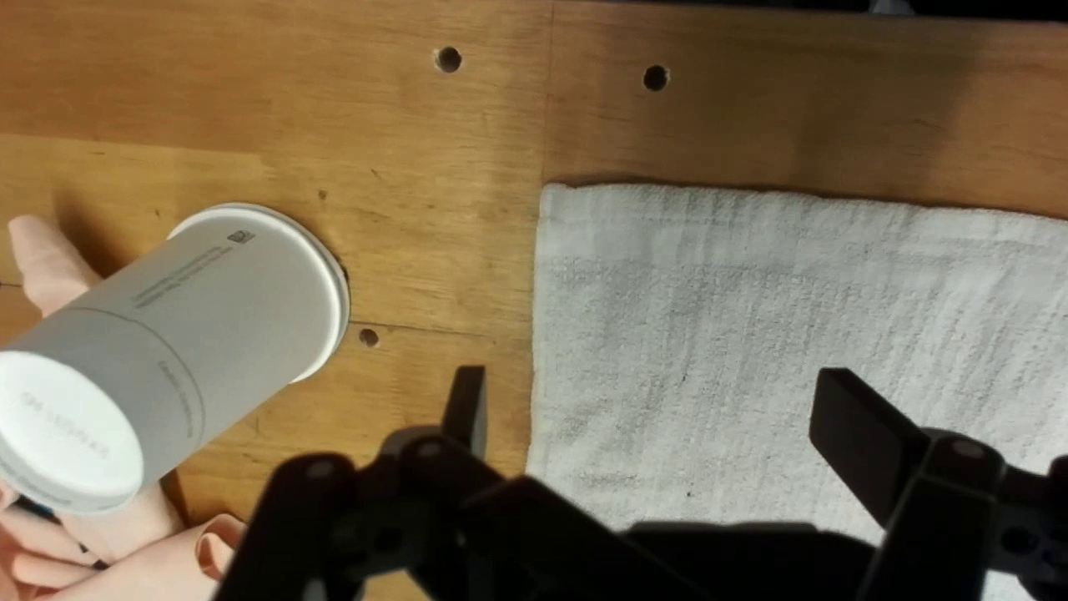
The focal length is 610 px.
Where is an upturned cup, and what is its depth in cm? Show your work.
Pixel: (216, 309)
Opposite edges: (105, 280), (215, 437)
Apparent size = sqrt((215 - 105)^2 + (437 - 280)^2) = 192 px
Real size ≈ 7.0 cm
Distance = focal length * real size / apparent size = 610 * 7.0 / 192 = 22.2 cm
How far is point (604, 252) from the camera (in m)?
0.26
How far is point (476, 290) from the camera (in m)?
0.28
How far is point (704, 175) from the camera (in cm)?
24.7
